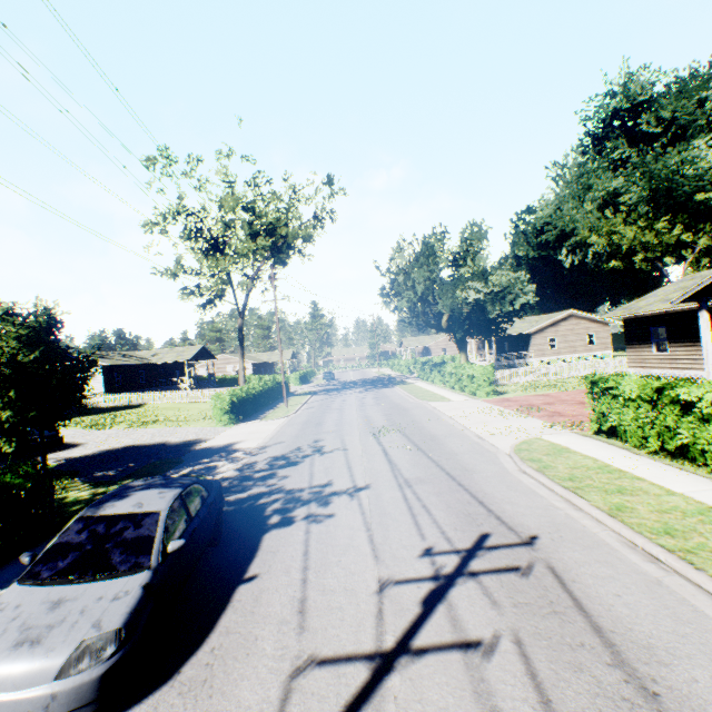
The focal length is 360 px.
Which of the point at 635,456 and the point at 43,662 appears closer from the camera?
the point at 43,662

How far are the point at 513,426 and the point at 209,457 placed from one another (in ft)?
41.7

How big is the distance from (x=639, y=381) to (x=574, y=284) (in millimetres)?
64245

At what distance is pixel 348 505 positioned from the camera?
8.77 meters

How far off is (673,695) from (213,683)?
486 centimetres

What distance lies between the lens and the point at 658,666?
381 centimetres

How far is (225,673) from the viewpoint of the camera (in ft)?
14.1

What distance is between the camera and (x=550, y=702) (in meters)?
3.55

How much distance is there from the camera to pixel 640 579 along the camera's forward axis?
518 centimetres

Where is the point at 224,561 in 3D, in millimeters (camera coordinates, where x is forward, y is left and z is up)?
(6824, 2527, -3935)

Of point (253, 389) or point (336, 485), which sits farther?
point (253, 389)

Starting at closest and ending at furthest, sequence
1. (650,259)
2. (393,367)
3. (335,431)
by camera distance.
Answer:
(335,431) < (650,259) < (393,367)

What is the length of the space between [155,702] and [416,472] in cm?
780

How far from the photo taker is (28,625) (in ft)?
13.1

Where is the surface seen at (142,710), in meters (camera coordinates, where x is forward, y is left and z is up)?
(3.93, 2.35, -3.91)

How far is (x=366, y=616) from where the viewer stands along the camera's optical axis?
16.3 feet

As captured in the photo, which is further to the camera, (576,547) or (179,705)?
(576,547)

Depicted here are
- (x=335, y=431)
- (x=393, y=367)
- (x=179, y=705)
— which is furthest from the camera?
(x=393, y=367)

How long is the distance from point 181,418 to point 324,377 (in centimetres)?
3305

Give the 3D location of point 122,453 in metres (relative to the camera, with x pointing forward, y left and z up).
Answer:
(16.59, 10.86, -4.54)

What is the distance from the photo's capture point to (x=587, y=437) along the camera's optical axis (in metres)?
12.0

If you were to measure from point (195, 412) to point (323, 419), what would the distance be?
15.6m

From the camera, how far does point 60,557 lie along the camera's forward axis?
4.91 m
